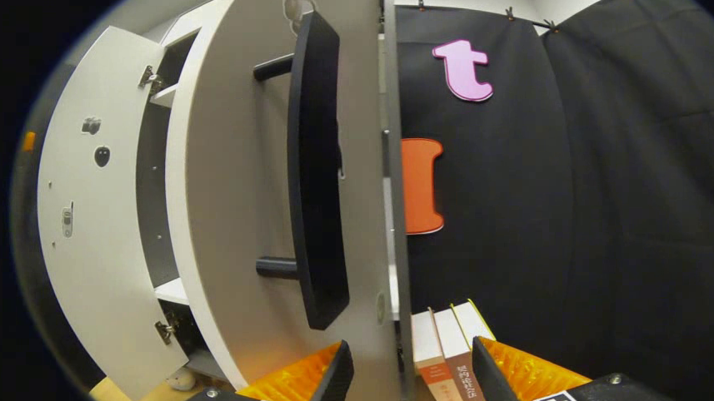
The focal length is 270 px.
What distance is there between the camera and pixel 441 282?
0.732m

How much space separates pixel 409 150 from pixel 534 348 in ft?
2.959

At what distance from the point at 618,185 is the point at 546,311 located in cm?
53.8

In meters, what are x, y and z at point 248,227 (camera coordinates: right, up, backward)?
(-0.054, -0.014, -0.124)

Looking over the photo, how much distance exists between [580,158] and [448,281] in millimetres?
646

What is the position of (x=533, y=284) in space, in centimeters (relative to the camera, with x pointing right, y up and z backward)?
(55.8, -30.6, -67.4)

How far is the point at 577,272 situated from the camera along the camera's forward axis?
2.006ft

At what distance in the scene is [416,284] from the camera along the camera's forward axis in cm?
74.7

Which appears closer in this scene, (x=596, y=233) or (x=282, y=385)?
(x=282, y=385)

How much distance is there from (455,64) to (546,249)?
75.3 centimetres

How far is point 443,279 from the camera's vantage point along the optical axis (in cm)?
73.2

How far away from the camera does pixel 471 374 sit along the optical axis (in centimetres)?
27.6

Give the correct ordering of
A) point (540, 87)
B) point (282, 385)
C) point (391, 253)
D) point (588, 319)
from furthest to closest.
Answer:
1. point (540, 87)
2. point (588, 319)
3. point (391, 253)
4. point (282, 385)

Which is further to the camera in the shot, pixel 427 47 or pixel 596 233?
pixel 427 47

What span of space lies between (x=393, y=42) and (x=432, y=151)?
47.8 cm

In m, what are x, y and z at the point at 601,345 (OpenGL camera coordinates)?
(0.731, -0.509, -0.433)

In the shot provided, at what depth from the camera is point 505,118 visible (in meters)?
0.714

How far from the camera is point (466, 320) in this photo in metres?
0.361

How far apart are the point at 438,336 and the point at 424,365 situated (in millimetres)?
75

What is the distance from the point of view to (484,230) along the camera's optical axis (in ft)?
2.342

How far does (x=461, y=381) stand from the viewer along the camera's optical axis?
27.8cm

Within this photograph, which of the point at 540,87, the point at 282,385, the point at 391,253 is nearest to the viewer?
the point at 282,385
